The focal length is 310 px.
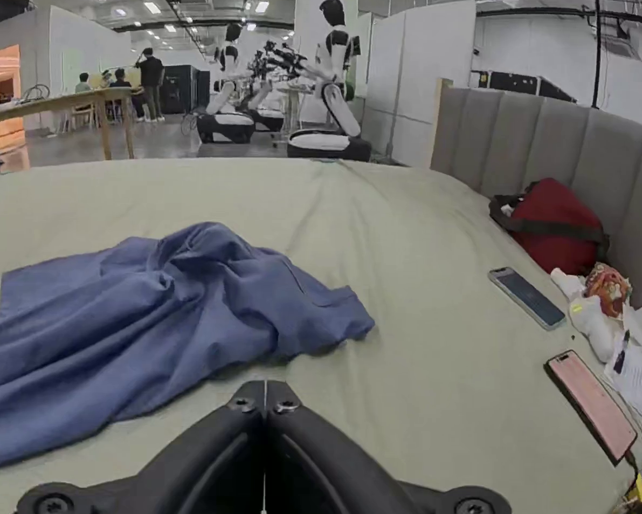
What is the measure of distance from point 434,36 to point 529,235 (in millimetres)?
2765

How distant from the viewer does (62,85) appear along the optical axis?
14.057ft

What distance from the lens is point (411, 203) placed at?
2.421ft

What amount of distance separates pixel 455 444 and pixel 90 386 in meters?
0.310

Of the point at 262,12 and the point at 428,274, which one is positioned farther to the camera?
the point at 262,12

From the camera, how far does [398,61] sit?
9.529 ft

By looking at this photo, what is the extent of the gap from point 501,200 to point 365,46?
3.856 metres

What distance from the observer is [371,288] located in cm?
39.7

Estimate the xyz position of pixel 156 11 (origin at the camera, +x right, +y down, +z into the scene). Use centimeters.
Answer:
(-380.2, -621.7, 520.7)

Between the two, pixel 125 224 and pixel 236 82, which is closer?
pixel 125 224

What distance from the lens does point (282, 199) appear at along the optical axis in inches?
25.31

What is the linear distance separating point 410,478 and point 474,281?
334mm

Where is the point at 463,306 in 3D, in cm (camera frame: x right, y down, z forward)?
(19.6, 6.6, 38.9)

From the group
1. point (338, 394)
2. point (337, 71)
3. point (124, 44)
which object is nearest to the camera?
point (338, 394)

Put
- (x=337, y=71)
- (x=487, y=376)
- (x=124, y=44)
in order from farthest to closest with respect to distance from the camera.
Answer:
(x=124, y=44), (x=337, y=71), (x=487, y=376)

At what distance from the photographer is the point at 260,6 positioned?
19.296 feet

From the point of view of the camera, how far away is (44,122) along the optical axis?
4.251m

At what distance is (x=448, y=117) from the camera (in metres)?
1.020

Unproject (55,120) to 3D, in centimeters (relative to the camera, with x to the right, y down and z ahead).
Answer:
(-551.1, -298.6, 434.9)

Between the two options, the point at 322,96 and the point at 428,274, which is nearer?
the point at 428,274

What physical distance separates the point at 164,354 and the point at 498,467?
0.998 ft

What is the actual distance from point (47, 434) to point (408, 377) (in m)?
0.321

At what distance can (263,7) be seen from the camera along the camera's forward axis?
591.1 centimetres
